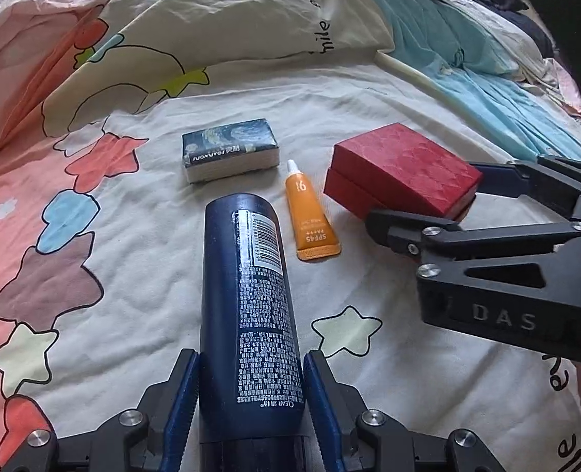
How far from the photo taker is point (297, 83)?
1.042ft

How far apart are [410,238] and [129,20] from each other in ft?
1.28

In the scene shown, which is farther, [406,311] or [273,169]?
[273,169]

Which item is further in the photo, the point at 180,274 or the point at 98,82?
the point at 98,82

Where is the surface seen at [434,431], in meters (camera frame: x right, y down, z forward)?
(0.067, 0.082, 0.110)

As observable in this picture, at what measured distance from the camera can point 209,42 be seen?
0.31 meters

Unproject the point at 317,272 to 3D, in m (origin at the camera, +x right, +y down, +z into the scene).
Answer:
(0.014, 0.019, 0.167)

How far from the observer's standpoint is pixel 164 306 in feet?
0.50

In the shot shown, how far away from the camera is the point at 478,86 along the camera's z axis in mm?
339

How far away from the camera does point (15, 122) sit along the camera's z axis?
26.4 centimetres

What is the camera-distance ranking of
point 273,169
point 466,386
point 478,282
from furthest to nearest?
point 273,169 → point 466,386 → point 478,282

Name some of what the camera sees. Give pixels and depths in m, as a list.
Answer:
- bottle [250, 317]: 0.107 m

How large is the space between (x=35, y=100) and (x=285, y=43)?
31.2 cm

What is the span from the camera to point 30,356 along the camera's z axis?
125mm

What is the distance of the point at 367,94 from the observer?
0.29m

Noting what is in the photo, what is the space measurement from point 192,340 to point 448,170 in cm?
16.0

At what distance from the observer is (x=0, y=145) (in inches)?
10.26

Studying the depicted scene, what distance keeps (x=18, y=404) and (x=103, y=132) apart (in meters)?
0.25
